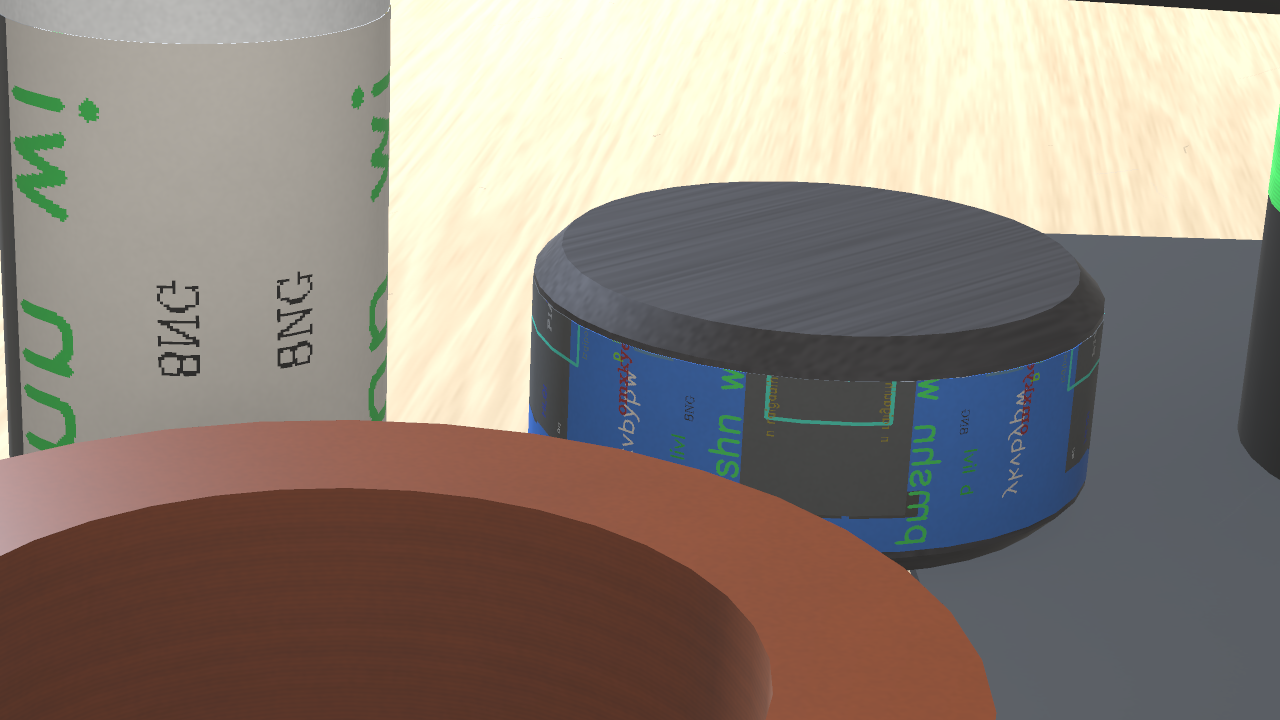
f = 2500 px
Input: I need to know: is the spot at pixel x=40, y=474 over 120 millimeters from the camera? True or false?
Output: true
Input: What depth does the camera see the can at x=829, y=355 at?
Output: 336 millimeters
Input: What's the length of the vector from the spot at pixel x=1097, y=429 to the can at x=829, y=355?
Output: 87 millimeters
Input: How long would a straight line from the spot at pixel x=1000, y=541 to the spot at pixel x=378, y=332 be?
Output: 103 millimeters
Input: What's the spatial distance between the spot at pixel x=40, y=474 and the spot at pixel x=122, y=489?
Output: 9 millimeters
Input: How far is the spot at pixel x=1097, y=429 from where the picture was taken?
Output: 407 millimeters
